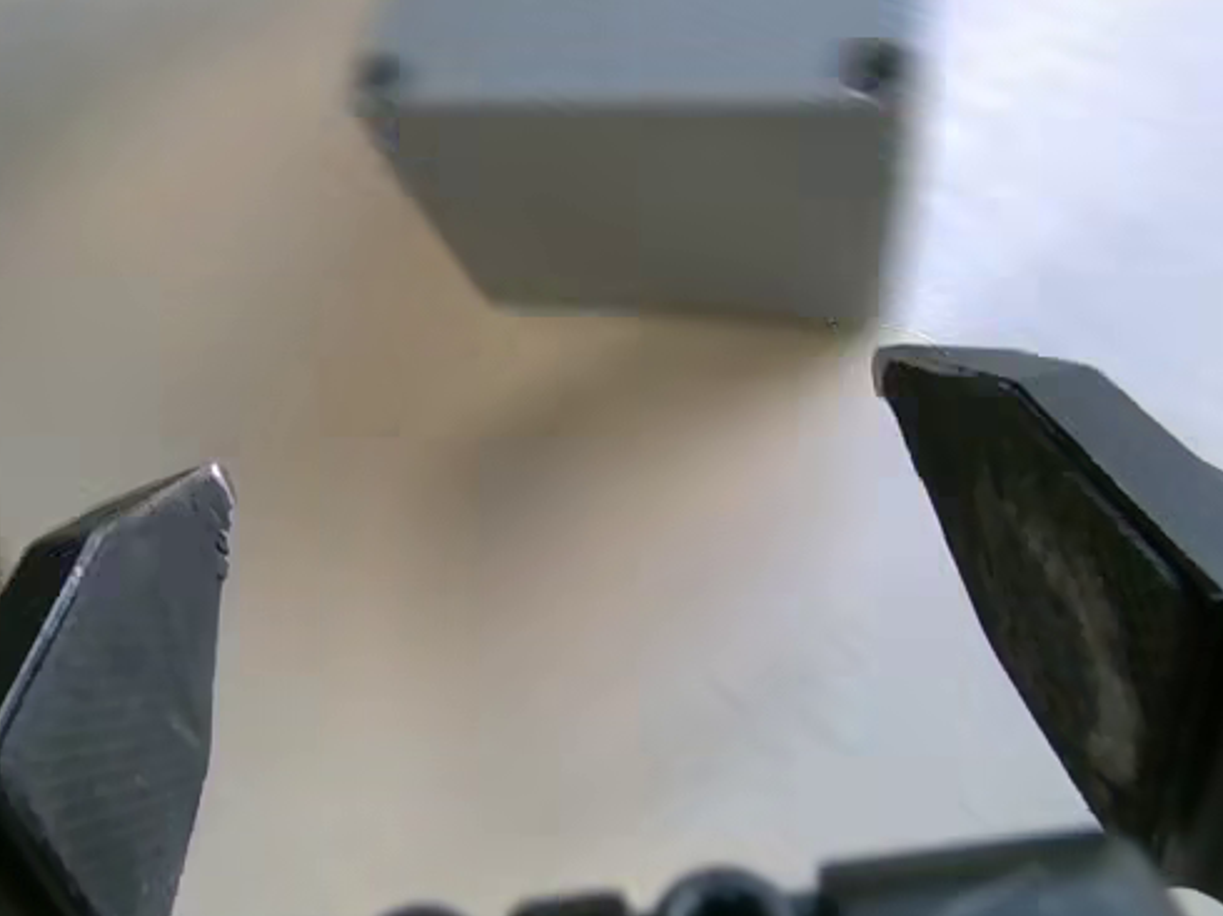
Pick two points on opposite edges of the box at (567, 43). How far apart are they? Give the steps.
Physical span ~ 7.5 cm
Edge pixels: (369, 31), (910, 64)
Apparent span = sqrt((910 - 369)**2 + (64 - 31)**2) = 542 px
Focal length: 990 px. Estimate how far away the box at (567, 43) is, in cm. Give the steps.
Distance = focal length * physical span / apparent span = 990 * 7.5 / 542 = 13.7 cm
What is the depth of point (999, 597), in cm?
8.4
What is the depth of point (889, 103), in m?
0.12
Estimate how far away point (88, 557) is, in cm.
7.7
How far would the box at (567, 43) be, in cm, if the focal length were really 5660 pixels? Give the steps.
Distance = focal length * physical span / apparent span = 5660 * 7.5 / 542 = 78.3 cm
